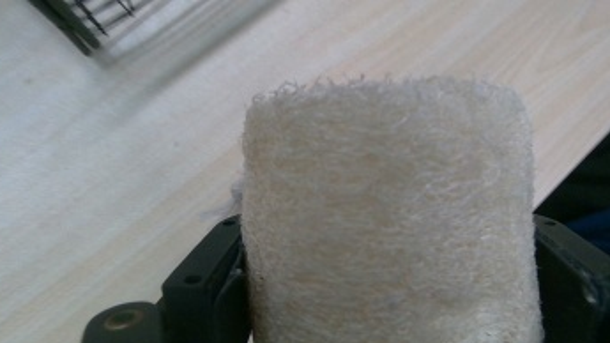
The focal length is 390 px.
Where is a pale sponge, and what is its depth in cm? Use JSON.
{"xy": [388, 163], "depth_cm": 6.4}
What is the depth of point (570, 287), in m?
0.07
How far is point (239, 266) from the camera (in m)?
0.08
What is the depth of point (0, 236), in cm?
14.9
